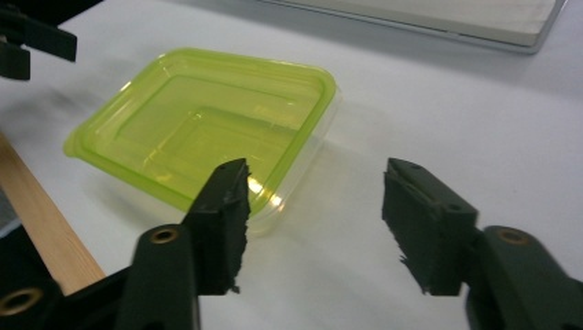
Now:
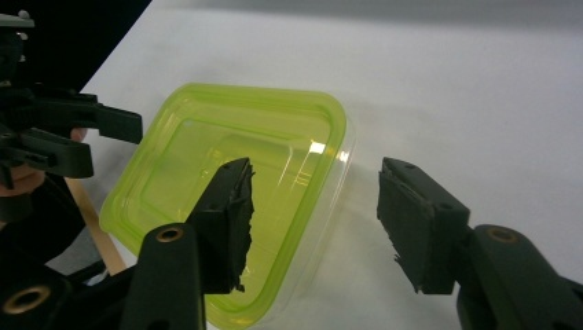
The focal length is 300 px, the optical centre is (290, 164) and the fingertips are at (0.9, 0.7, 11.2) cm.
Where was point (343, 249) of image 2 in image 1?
[308, 200]
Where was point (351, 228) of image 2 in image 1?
[317, 185]
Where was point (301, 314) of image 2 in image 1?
[269, 251]
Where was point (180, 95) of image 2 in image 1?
[175, 55]
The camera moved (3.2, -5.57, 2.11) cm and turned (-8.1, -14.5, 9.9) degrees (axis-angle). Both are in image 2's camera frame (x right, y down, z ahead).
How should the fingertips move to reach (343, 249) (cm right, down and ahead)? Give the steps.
Same point in image 1: (308, 200)
Lens distortion: small
With the camera's turn undone = (308, 200) rotated by (8.1, 14.5, -9.9) degrees = (389, 148)
Parallax in y = 148 - 249 = -101 px
Pixels from centre = 148 - 164 = -16 px
Depth = (focal length * move down - pixels from centre * move ahead) / parallax = (300 * (-5.57) - (-16) * 2.11) / (-101) = (-1671 - (-33.76)) / (-101) = -1637.24 / (-101) = 16.2 cm
Right of the camera = (x - centre x) * depth / focal length = (343 - 290) * 16.2 / 300 = 2.9 cm
Down from the camera = (y - centre y) * depth / focal length = (249 - 164) * 16.2 / 300 = 4.6 cm
From the fingertips = (right, down, depth) - fingertips = (2.9, 4.6, 16.2) - (0.9, 0.7, 11.2) = (2.0, 3.9, 5.0) cm
Between the fingers? no
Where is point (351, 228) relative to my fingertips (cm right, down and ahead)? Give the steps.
Same point in image 1: (317, 185)
Lens distortion: small
With the camera's turn undone = (317, 185) rotated by (8.1, 14.5, -9.9) degrees = (397, 130)
Parallax in y = 130 - 228 = -98 px
Pixels from centre = 130 - 164 = -34 px
Depth = (focal length * move down - pixels from centre * move ahead) / parallax = (300 * (-5.57) - (-34) * 2.11) / (-98) = (-1671 - (-71.74)) / (-98) = -1599.26 / (-98) = 16.3 cm
Right of the camera = (x - centre x) * depth / focal length = (351 - 290) * 16.3 / 300 = 3.3 cm
Down from the camera = (y - centre y) * depth / focal length = (228 - 164) * 16.3 / 300 = 3.5 cm
From the fingertips = (right, down, depth) - fingertips = (3.3, 3.5, 16.3) - (0.9, 0.7, 11.2) = (2.4, 2.8, 5.1) cm
Between the fingers? no
